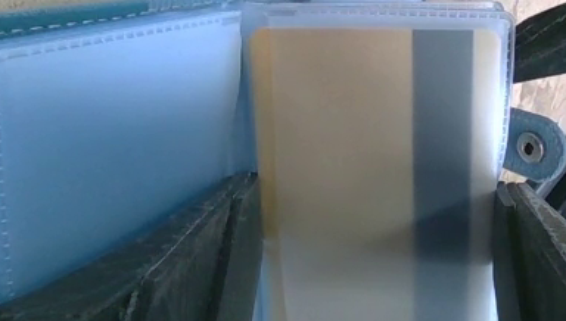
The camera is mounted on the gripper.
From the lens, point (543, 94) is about 29.7 centimetres away.
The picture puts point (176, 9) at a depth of 13.7 centimetres.
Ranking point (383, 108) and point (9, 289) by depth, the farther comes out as point (383, 108).
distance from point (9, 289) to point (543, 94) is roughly 25.6 centimetres
